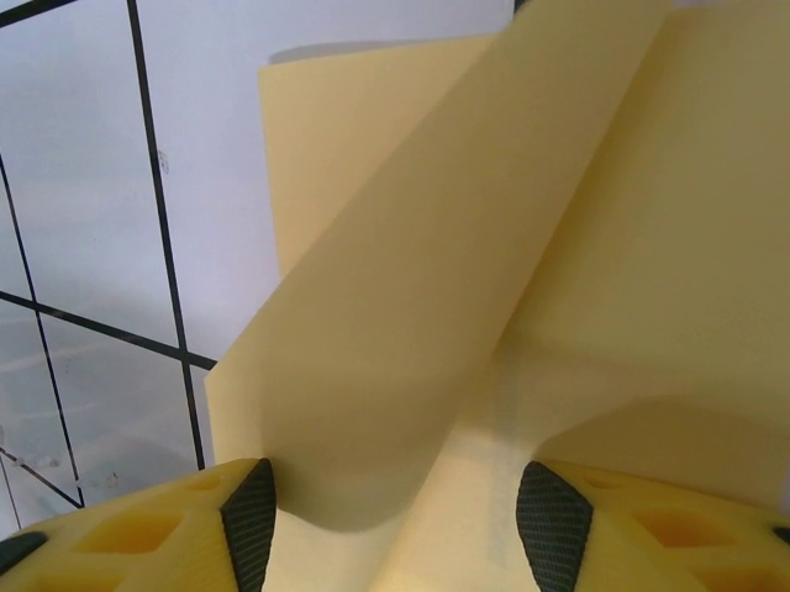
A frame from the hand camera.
Q1. I need to know whether the paper sheet at pixel <347, 379> is less than 0.05 m from the hand's fingertips. (Y/N)
A1. Y.

